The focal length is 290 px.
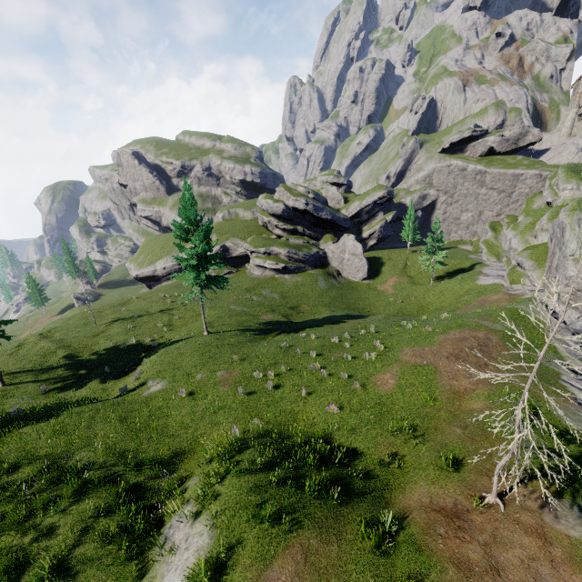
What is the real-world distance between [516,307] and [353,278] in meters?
31.1

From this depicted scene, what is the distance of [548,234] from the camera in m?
37.1

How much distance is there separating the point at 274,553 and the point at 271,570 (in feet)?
1.43

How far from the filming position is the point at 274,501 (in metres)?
10.7

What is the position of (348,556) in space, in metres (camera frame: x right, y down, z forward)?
(1.79, 8.23, 9.00)

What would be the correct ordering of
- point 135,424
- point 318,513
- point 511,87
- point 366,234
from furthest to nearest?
point 511,87 → point 366,234 → point 135,424 → point 318,513

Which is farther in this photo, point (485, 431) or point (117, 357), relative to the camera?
point (117, 357)

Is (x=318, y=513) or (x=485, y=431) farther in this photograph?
(x=485, y=431)

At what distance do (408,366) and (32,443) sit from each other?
2299cm

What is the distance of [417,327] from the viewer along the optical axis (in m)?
27.2

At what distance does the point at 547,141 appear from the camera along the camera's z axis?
221ft

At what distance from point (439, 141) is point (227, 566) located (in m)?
93.2

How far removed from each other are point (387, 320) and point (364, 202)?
3408cm

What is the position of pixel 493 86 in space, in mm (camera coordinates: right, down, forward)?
(53626, -54108, 77125)

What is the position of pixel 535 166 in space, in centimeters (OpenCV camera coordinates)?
(4631, -2354, 5519)

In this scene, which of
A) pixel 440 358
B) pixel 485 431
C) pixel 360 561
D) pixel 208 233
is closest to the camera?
pixel 360 561

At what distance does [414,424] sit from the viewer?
615 inches

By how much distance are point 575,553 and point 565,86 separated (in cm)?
11409

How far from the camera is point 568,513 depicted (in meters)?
9.66

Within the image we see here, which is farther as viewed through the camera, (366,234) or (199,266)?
(366,234)

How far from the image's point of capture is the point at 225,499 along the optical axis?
432 inches

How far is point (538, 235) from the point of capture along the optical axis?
37938mm

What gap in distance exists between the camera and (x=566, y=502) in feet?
32.8
